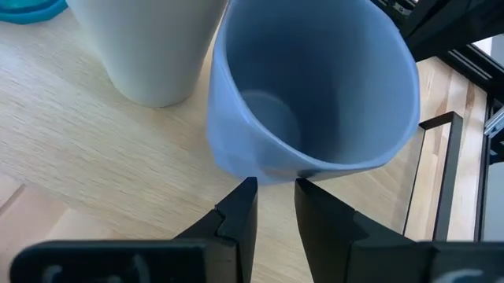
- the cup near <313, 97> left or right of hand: right
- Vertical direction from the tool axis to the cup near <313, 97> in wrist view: up
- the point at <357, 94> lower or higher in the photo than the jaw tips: higher
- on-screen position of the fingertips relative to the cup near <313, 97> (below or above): below
